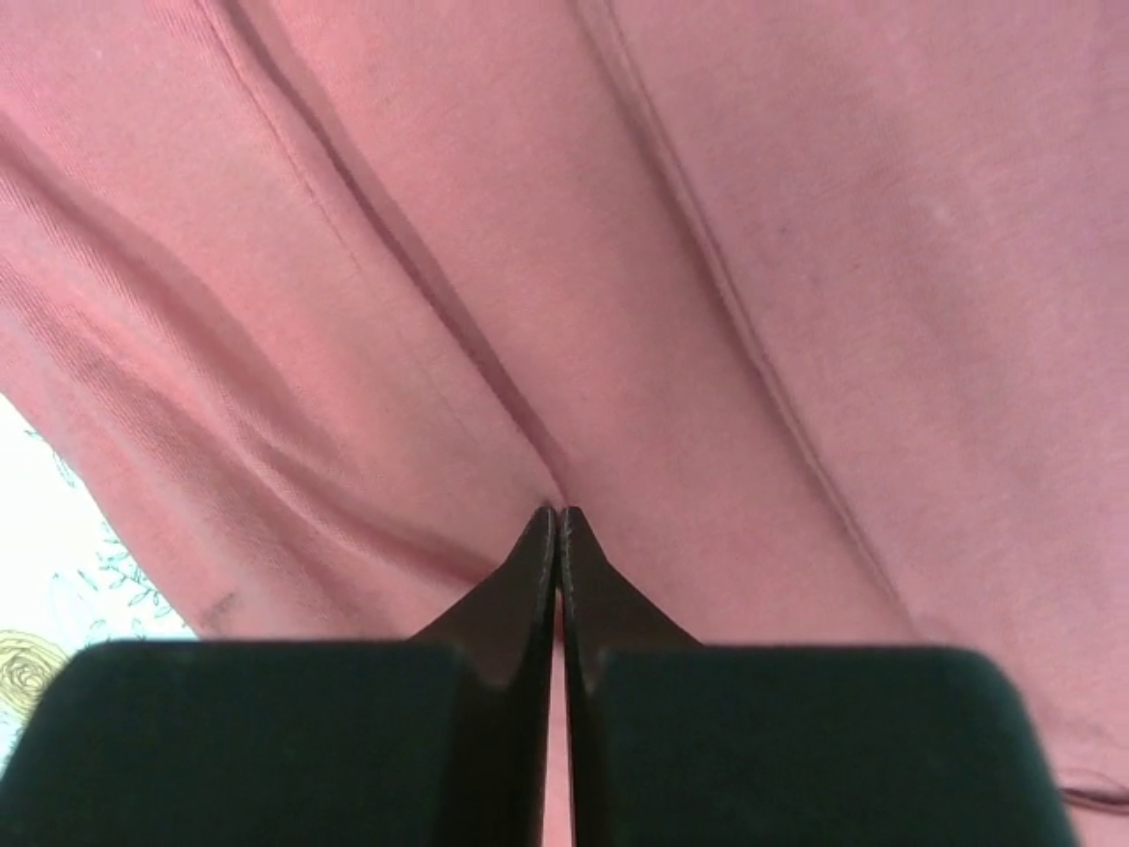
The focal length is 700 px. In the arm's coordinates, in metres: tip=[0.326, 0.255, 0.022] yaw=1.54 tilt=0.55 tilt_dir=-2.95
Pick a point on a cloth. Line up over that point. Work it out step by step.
Cloth: at (750, 281)
Where the gripper would land: (560, 514)
Error right in the picture ≈ 0.035 m
Error up in the picture ≈ 0.051 m
Picture right, in the arm's axes = (cos(yaw), sin(yaw)) = (cos(1.54), sin(1.54)) = (0.031, 1.000)
Picture up, in the arm's axes = (-sin(yaw), cos(yaw)) = (-1.000, 0.031)
Move = error right × picture right + error up × picture up = 0.035 × (0.031, 1.000) + 0.051 × (-1.000, 0.031) = (-0.050, 0.037) m
Goal = tip + move = (0.326, 0.255) + (-0.050, 0.037) = (0.276, 0.292) m
Length of the move = √((-0.050)² + 0.037²) = 0.062 m
Lined up already (within 0.02 m)? 0.062 ≥ 0.02, so no
